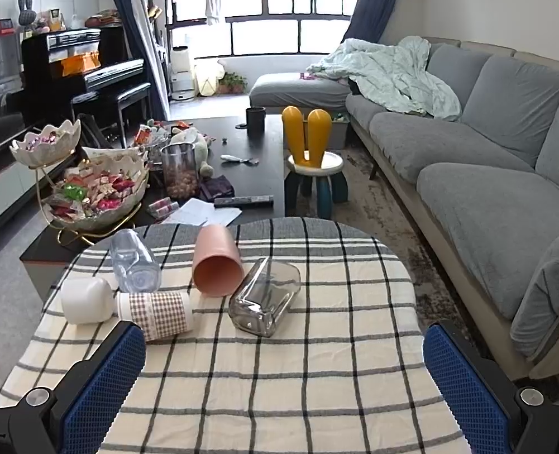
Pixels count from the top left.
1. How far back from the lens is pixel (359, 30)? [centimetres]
The depth is 288.4 centimetres.
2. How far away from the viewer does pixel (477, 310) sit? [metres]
Approximately 0.796 metres.
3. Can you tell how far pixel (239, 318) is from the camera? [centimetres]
Roughly 41.5 centimetres from the viewpoint.
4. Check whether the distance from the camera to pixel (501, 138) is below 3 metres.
Yes
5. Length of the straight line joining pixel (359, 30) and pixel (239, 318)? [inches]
About 129.6 inches apart.
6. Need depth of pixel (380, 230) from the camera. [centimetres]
Approximately 149.8 centimetres.
